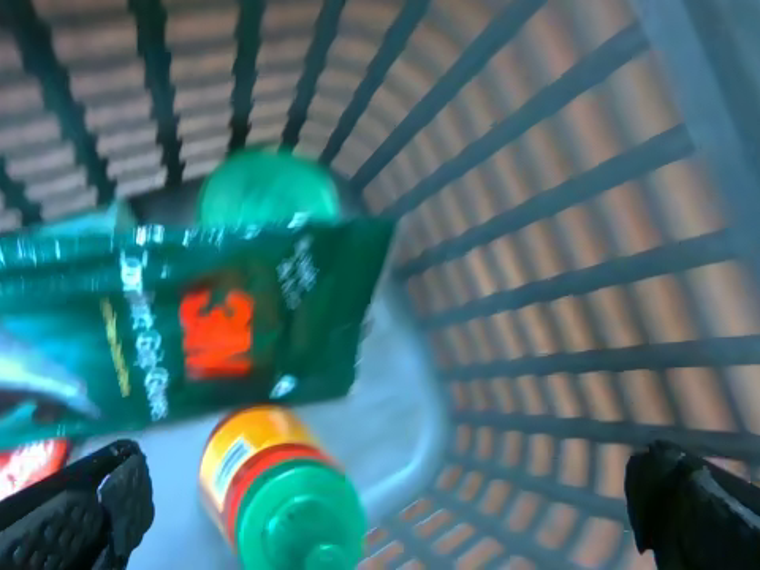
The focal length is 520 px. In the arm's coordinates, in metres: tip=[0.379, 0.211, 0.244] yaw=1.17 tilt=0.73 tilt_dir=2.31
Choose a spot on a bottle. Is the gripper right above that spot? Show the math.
Bottle: pixel (285, 491)
Spot straight below the gripper: (261, 413)
Error right in the image ~ -0.007 m (measured parallel to the ground, though from here the point appears right of the landing spot)
Error up in the image ~ -0.017 m
Image right, in the arm's axes = (cos(yaw), sin(yaw)) = (cos(1.17), sin(1.17)) = (0.390, 0.921)
Image up, in the arm's axes = (-sin(yaw), cos(yaw)) = (-0.921, 0.390)
Move = error right * image right + error up * image up = -0.007 * (0.390, 0.921) + (-0.017) * (-0.921, 0.390) = (0.013, -0.013) m
Target = tip + move = (0.379, 0.211) + (0.013, -0.013) = (0.392, 0.198) m
Distance to move = sqrt(0.013**2 + (-0.013)**2) = 0.018 m
Lined up (within 0.02 m)? 0.018 < 0.02, so yes
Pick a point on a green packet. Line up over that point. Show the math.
Green packet: pixel (174, 323)
Spot straight below the gripper: (261, 413)
Error right in the image ~ -0.045 m
Error up in the image ~ 0.040 m
Image right, in the arm's axes = (cos(yaw), sin(yaw)) = (cos(1.17), sin(1.17)) = (0.390, 0.921)
Image up, in the arm's axes = (-sin(yaw), cos(yaw)) = (-0.921, 0.390)
Move = error right * image right + error up * image up = -0.045 * (0.390, 0.921) + 0.040 * (-0.921, 0.390) = (-0.054, -0.026) m
Target = tip + move = (0.379, 0.211) + (-0.054, -0.026) = (0.325, 0.185) m
Distance to move = sqrt((-0.054)**2 + (-0.026)**2) = 0.060 m
Already lined up (within 0.02 m)? 0.060 >= 0.02, so no
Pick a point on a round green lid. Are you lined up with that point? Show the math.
Round green lid: pixel (269, 193)
Spot straight below the gripper: (261, 413)
Error right in the image ~ -0.010 m
Error up in the image ~ 0.103 m
Image right, in the arm's axes = (cos(yaw), sin(yaw)) = (cos(1.17), sin(1.17)) = (0.390, 0.921)
Image up, in the arm's axes = (-sin(yaw), cos(yaw)) = (-0.921, 0.390)
Move = error right * image right + error up * image up = -0.010 * (0.390, 0.921) + 0.103 * (-0.921, 0.390) = (-0.099, 0.031) m
Target = tip + move = (0.379, 0.211) + (-0.099, 0.031) = (0.280, 0.242) m
Distance to move = sqrt((-0.099)**2 + 0.031**2) = 0.104 m
Lined up (within 0.02 m)? 0.104 >= 0.02, so no
